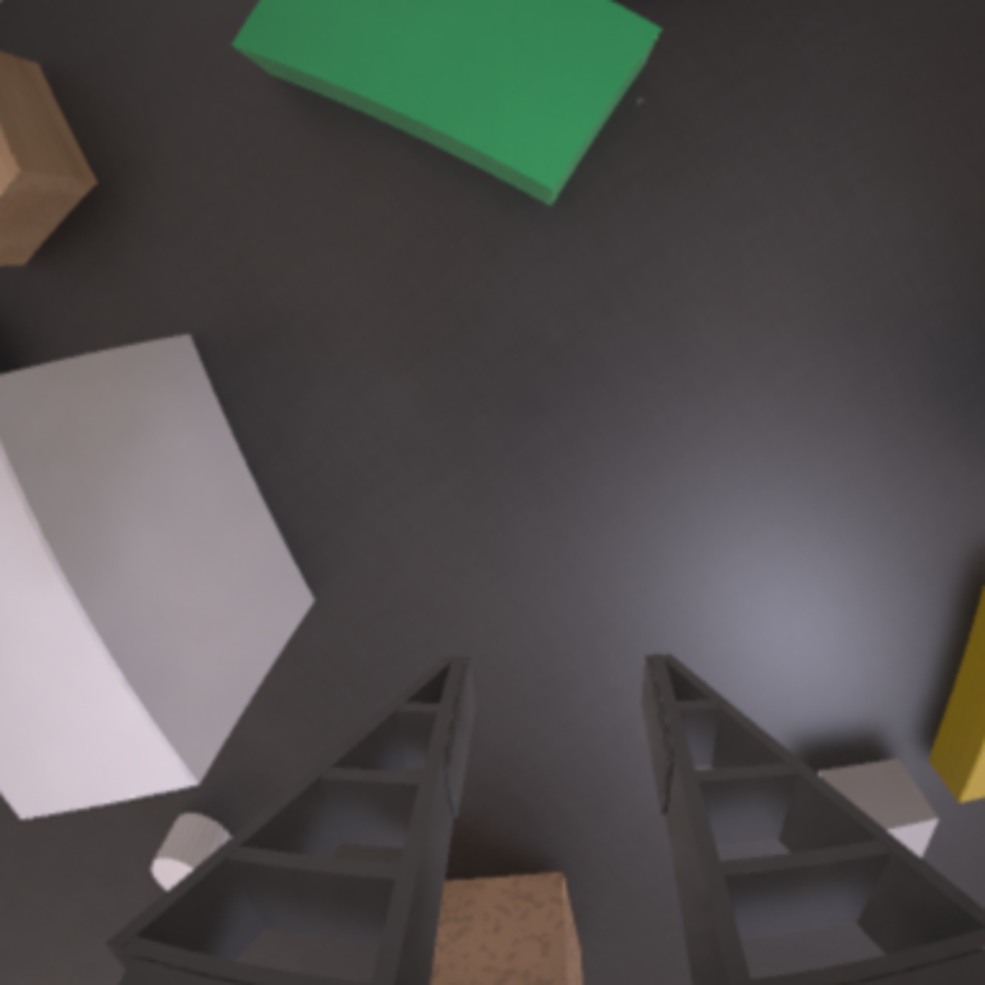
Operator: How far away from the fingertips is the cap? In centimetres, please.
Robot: 19.1 centimeters.
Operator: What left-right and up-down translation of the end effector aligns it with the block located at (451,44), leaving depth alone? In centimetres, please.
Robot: Left by 2.3 centimeters / up by 12.1 centimeters.
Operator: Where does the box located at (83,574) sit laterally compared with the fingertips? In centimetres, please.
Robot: Left by 8.5 centimeters.
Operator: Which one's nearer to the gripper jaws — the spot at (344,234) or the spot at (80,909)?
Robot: The spot at (344,234).
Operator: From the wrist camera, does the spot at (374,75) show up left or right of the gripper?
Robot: Left.
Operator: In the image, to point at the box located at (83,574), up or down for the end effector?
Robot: Up.
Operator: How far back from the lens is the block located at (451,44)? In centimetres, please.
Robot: 11.0 centimeters.
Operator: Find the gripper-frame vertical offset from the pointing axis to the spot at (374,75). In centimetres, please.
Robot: Up by 11.5 centimeters.
